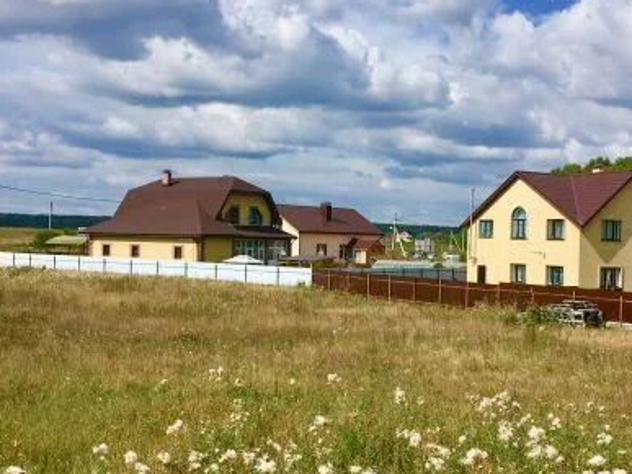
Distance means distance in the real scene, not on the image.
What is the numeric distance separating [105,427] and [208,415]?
1.24m

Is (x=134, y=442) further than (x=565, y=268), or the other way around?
(x=565, y=268)

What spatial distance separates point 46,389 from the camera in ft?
37.8

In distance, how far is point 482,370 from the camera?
15173 mm

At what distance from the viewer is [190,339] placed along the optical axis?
18765 mm

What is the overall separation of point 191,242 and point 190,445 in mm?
51650

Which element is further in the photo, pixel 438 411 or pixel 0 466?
pixel 438 411

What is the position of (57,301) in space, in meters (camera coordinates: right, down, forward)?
(-8.31, 2.11, 27.09)

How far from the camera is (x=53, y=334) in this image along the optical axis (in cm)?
1821

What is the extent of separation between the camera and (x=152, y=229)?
2391 inches

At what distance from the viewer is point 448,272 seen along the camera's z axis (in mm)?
63211

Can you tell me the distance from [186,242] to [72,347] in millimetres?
43431

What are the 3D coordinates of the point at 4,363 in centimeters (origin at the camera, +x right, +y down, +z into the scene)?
(-508, 208, 1371)

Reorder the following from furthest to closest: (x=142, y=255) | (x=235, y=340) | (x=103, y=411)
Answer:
1. (x=142, y=255)
2. (x=235, y=340)
3. (x=103, y=411)

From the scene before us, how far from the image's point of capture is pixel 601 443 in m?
7.72

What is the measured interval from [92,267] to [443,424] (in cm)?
4799

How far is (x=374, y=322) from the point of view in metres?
24.4

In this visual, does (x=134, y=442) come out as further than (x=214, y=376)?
No

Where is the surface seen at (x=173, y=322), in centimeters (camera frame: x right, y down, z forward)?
(-385, 235, 2255)

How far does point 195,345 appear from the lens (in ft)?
58.0

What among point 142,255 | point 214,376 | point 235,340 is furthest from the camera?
point 142,255

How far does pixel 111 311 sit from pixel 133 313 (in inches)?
24.4

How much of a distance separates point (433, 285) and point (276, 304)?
9337 mm
